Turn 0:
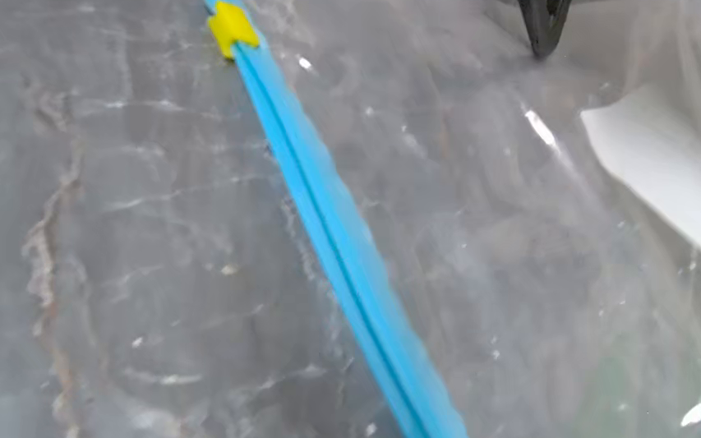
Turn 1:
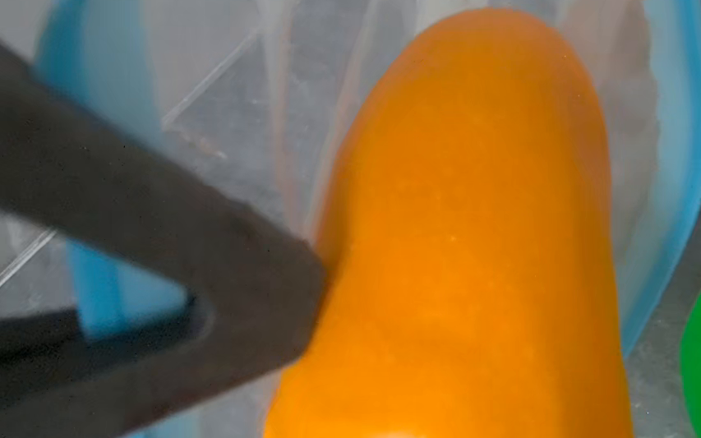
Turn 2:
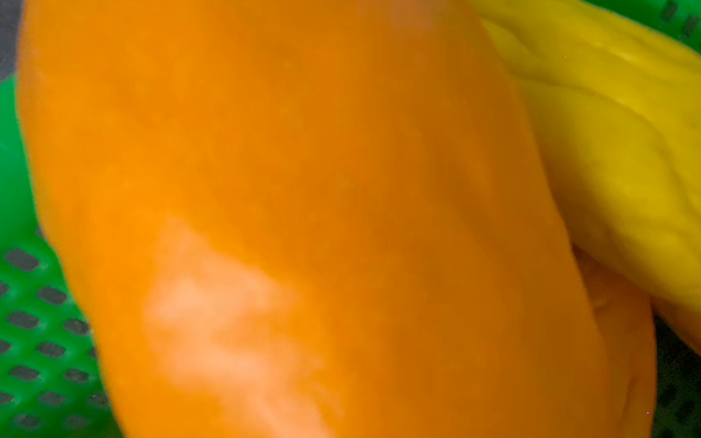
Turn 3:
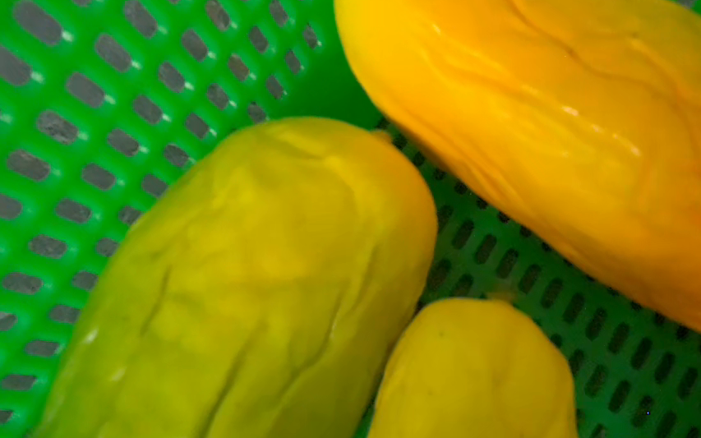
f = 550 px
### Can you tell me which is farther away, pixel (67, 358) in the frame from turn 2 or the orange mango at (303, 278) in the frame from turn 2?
Pixel (67, 358) in the frame from turn 2

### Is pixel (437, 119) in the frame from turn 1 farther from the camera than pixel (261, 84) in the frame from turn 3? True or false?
False

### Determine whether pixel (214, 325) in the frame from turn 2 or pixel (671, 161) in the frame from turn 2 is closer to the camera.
Pixel (214, 325) in the frame from turn 2

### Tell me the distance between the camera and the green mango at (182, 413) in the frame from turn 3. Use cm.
8.8 centimetres

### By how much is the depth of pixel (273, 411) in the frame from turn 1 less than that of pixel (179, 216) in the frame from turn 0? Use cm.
6.7 centimetres

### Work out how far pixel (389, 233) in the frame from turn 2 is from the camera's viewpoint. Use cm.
5.6 centimetres

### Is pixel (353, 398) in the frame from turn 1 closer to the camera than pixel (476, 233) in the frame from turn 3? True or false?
True

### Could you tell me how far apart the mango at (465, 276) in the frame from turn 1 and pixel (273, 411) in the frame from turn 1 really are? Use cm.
3.3 centimetres

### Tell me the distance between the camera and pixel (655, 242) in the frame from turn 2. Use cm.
9.0 centimetres

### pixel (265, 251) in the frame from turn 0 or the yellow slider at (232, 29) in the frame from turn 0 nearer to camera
Pixel (265, 251) in the frame from turn 0

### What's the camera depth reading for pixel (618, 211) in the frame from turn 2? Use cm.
9.2 centimetres

